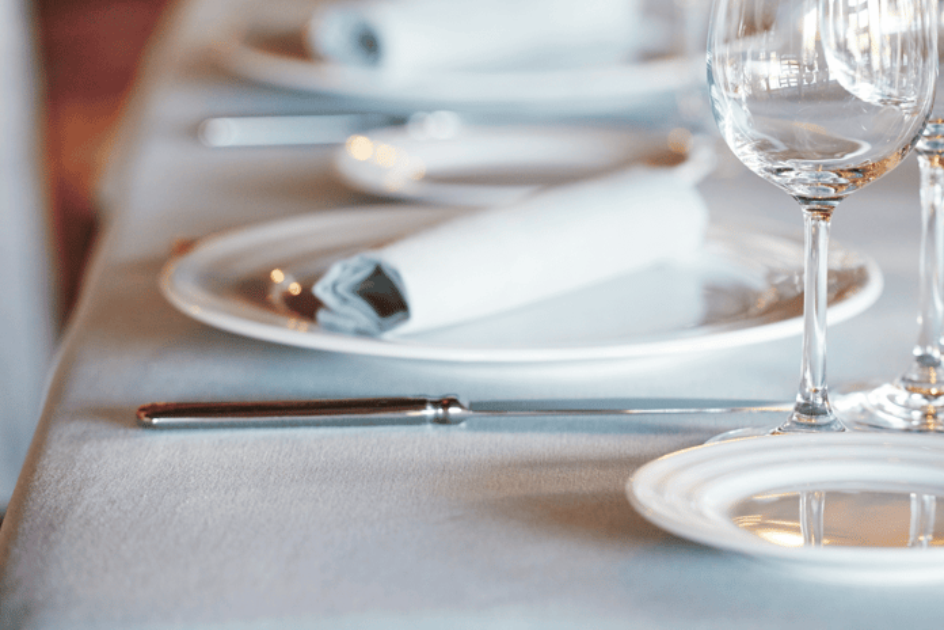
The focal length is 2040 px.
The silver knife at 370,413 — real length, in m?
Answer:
Looks like 0.234 m.
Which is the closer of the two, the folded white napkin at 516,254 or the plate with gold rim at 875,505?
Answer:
Should be the plate with gold rim.
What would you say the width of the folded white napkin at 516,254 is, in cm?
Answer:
Something like 4.0 cm.
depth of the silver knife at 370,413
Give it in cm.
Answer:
Roughly 73.3 cm.
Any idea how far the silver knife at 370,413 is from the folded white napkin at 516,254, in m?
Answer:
Approximately 0.138 m.
